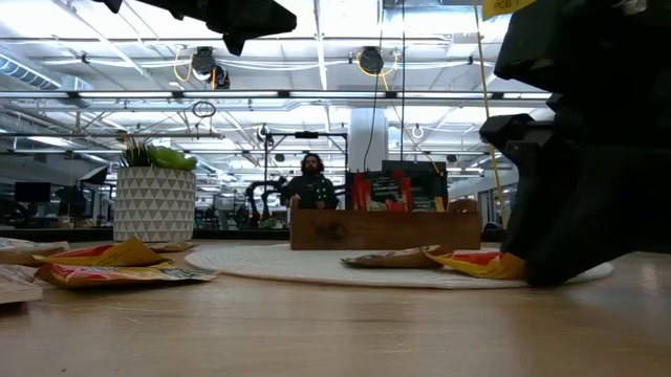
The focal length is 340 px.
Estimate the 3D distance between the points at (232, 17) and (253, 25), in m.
0.041
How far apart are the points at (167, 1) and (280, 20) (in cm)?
12.2
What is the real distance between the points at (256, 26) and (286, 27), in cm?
3.6
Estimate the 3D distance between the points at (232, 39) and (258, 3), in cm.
10.1
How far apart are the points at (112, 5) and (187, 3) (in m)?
0.089
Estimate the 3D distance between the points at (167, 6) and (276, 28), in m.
0.121
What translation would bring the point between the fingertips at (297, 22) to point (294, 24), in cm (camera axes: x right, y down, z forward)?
-0.3, 0.6, -0.6
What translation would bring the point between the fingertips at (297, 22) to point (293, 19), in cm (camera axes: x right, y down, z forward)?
-0.4, 0.1, -0.9
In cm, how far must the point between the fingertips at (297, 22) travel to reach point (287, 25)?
1.3
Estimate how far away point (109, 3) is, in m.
0.377
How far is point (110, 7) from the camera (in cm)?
38.3
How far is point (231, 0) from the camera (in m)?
0.352
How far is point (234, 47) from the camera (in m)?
0.446
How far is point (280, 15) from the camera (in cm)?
38.2
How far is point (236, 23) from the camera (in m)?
0.378
